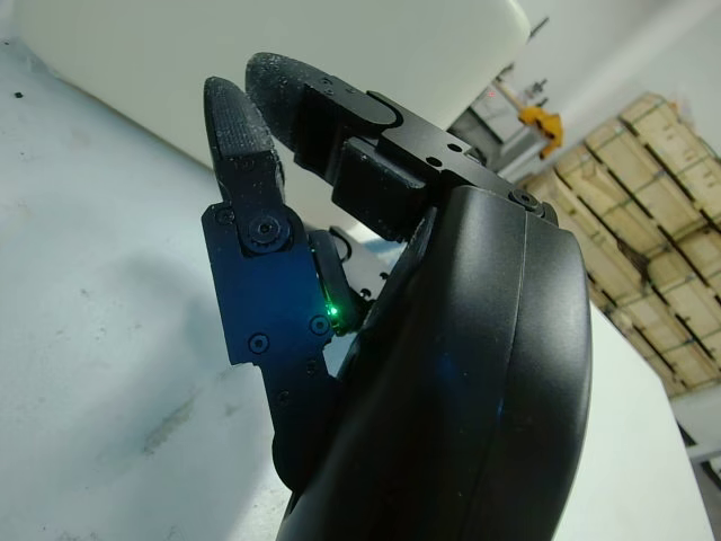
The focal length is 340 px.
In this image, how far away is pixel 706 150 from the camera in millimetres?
2510

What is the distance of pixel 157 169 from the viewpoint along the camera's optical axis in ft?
0.587

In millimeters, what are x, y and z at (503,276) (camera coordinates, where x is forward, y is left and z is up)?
(64, -29, -2)

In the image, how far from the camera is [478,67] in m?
0.158

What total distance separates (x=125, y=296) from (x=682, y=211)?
3.870 m

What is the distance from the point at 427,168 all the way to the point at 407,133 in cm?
1.5

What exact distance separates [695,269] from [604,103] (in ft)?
5.496

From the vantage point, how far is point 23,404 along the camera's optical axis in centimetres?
9.7

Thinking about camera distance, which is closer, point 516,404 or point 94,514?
point 516,404

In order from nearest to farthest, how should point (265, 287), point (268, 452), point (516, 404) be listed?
point (516, 404), point (265, 287), point (268, 452)

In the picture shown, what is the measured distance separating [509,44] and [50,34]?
211 millimetres

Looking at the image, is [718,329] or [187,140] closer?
[187,140]

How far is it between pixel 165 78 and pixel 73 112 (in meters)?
0.048

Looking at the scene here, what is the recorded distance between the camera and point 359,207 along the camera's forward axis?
9.7 centimetres

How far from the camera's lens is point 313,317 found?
7.5cm

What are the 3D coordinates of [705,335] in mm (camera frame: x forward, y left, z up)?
(2877, -3143, -621)

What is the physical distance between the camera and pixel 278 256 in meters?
0.075

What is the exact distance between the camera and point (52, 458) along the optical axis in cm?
9.5

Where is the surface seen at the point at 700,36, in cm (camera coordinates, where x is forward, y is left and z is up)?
(257.2, -285.7, 184.8)

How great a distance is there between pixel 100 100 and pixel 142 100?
2.3 centimetres

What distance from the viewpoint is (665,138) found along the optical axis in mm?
2640

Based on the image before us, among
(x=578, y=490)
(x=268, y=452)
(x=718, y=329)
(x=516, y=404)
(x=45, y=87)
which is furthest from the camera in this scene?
(x=718, y=329)

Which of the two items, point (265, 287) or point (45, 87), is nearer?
point (265, 287)
